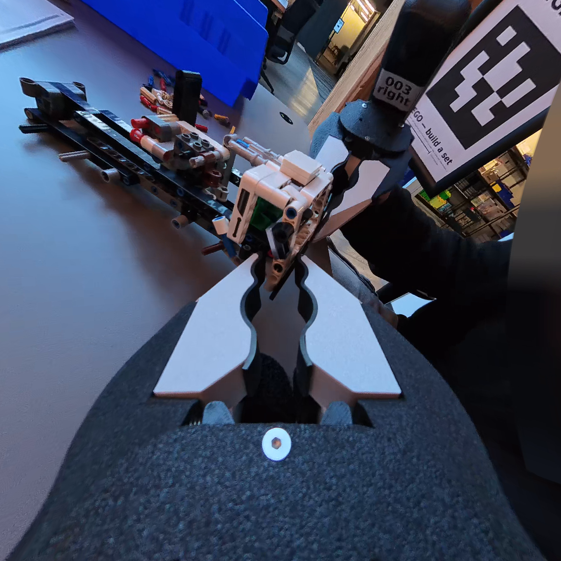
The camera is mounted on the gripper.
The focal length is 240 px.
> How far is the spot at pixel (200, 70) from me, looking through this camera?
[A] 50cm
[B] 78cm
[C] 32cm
[C] 32cm
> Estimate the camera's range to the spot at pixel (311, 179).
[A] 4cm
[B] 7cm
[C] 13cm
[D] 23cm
[C] 13cm
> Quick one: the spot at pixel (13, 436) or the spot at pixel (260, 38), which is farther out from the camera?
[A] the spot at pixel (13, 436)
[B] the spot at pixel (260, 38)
[B] the spot at pixel (260, 38)
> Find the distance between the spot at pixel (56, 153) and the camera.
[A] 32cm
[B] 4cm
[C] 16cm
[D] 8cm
[C] 16cm
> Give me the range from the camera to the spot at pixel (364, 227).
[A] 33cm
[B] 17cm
[A] 33cm
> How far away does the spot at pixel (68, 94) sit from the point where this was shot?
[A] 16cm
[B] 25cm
[A] 16cm
